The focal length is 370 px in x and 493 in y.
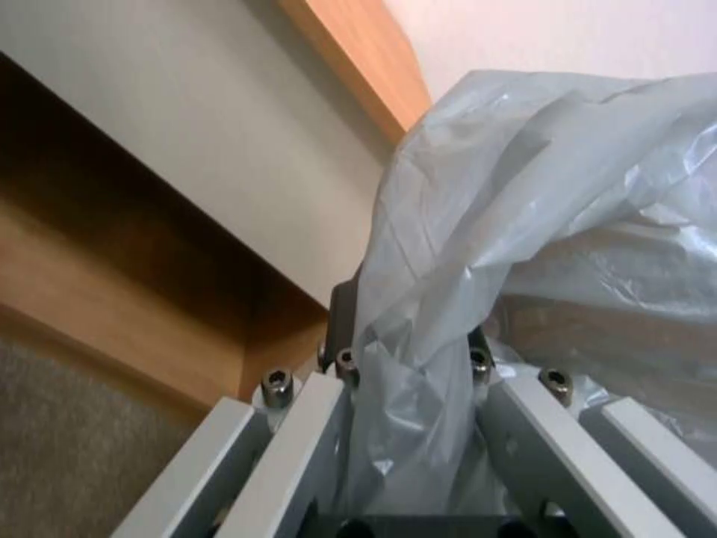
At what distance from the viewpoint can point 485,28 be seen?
555 mm

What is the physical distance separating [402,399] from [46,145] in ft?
1.92

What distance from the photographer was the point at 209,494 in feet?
0.23

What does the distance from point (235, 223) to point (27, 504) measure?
318 mm

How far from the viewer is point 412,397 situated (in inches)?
3.49

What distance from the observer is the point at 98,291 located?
44.7 centimetres

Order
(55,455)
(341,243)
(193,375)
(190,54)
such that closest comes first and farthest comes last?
1. (190,54)
2. (341,243)
3. (55,455)
4. (193,375)

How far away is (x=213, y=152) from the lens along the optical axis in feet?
0.92

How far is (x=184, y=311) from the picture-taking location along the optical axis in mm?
523

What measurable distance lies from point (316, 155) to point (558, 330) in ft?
0.66

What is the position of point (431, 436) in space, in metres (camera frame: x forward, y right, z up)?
(0.091, 0.018, -0.032)

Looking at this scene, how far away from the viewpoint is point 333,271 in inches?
13.86

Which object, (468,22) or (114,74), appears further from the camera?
(468,22)

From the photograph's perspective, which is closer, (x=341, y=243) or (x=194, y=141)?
(x=194, y=141)

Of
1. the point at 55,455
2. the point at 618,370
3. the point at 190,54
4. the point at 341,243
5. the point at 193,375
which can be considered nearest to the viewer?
the point at 618,370

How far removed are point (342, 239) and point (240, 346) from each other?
308 millimetres

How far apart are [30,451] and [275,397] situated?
0.46 meters

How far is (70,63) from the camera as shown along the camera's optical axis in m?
0.24

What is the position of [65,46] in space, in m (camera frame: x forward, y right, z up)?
(0.237, -0.193, 0.110)

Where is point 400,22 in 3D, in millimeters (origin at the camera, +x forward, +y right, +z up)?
(542, 64, 276)

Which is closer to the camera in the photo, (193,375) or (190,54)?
(190,54)

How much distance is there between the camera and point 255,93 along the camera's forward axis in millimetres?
260

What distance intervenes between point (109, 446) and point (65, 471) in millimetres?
46
